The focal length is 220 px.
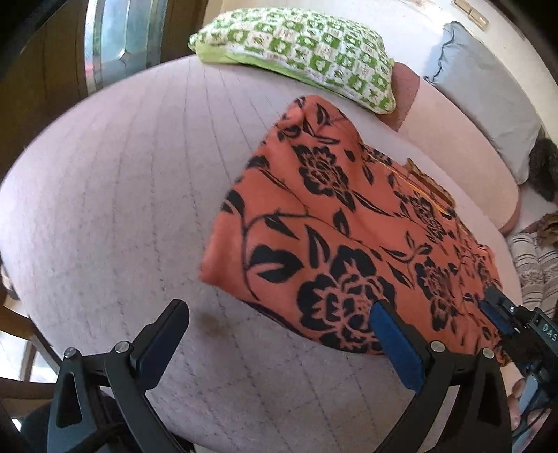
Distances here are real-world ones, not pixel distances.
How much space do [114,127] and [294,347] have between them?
0.311 metres

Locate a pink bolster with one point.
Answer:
(453,139)

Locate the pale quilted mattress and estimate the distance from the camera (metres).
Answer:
[122, 195], 0.142 metres

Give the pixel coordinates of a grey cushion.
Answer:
[488, 94]

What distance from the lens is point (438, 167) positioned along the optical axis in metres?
0.484

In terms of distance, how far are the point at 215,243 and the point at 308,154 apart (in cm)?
12.7

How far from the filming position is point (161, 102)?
0.228m

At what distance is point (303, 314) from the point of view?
0.369 ft

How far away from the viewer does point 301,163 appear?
173 mm

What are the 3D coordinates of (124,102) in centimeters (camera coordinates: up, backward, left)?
(21.1, -21.5, 24.1)

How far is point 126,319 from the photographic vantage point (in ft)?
0.332

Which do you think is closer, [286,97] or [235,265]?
[235,265]

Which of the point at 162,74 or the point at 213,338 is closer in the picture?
the point at 213,338

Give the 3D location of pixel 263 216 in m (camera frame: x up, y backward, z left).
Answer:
(0.012, -0.121, 0.009)

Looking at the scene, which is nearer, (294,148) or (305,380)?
(305,380)

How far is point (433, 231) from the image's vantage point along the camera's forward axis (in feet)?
0.742

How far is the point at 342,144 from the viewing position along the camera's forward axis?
0.677 ft

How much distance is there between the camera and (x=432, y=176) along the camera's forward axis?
0.397m

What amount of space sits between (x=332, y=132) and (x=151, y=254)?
0.670 feet

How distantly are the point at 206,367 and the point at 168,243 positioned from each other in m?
0.086
